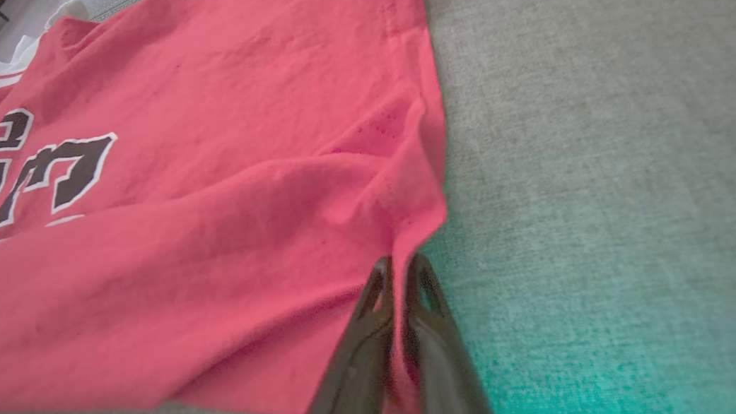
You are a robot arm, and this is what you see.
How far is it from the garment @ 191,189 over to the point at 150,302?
4.1 cm
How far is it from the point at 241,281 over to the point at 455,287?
6.6 cm
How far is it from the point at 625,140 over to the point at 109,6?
58.1 cm
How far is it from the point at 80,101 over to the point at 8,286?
10.8 cm
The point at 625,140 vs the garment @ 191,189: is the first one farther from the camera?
No
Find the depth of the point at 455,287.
9.2 cm
